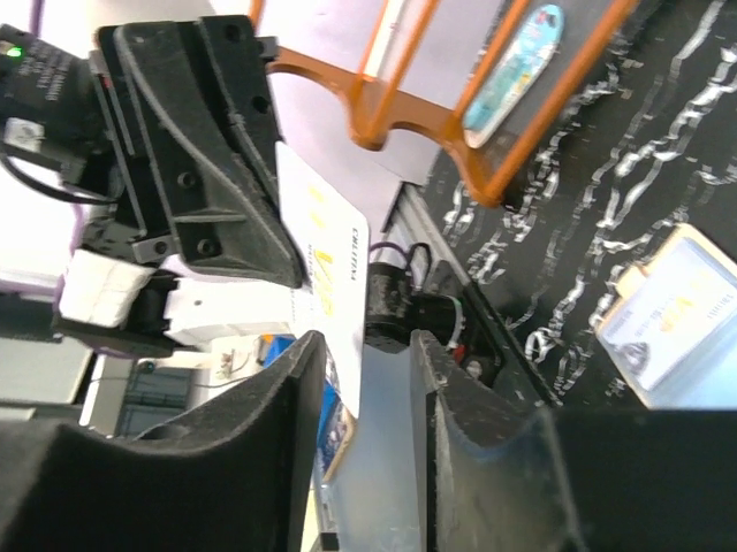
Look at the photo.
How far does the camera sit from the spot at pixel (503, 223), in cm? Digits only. 53.3
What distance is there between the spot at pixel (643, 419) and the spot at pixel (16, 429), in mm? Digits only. 43
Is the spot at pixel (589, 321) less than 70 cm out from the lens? Yes
